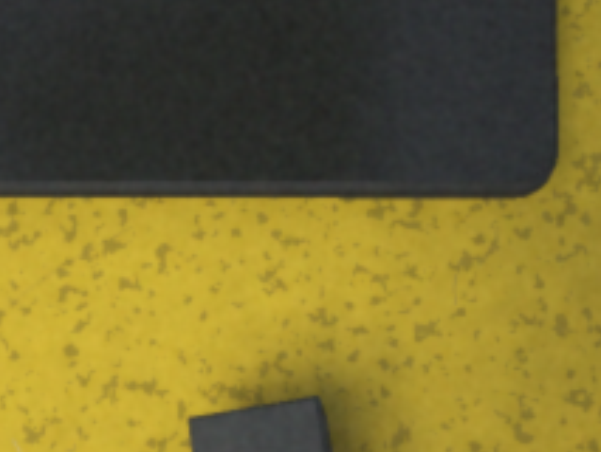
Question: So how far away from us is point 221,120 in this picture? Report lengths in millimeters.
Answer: 249mm

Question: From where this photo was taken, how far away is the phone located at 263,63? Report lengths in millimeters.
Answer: 254mm

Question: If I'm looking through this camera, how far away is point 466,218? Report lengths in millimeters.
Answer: 243mm

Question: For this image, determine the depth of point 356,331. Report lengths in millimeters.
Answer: 236mm

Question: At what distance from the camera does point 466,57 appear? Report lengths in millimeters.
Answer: 249mm

